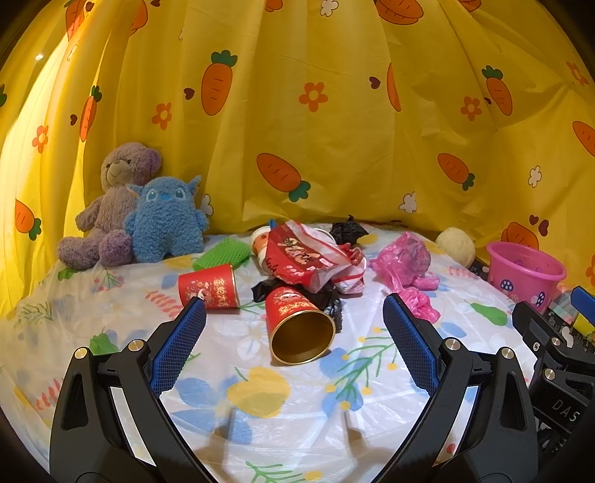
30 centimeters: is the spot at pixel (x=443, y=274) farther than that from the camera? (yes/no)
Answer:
yes
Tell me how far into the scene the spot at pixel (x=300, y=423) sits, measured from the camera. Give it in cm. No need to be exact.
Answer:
~16 centimeters
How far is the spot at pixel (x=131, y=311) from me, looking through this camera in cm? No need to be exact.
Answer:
~28 centimeters
